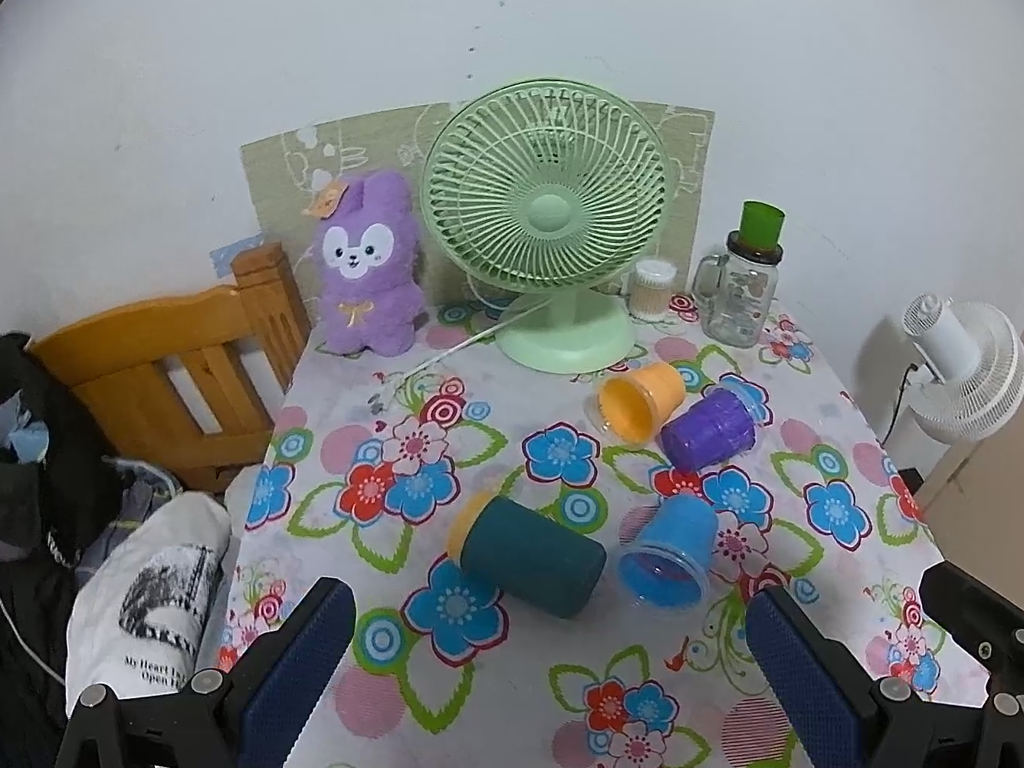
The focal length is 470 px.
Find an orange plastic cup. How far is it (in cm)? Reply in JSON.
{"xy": [643, 399], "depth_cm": 44.4}
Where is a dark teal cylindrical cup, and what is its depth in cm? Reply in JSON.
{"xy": [536, 556], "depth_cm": 33.3}
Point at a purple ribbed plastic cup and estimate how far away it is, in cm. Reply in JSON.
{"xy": [712, 430], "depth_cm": 41.2}
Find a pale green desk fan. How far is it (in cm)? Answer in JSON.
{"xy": [547, 219], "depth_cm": 35.7}
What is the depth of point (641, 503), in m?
0.42
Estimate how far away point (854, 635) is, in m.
0.33
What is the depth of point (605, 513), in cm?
41.7
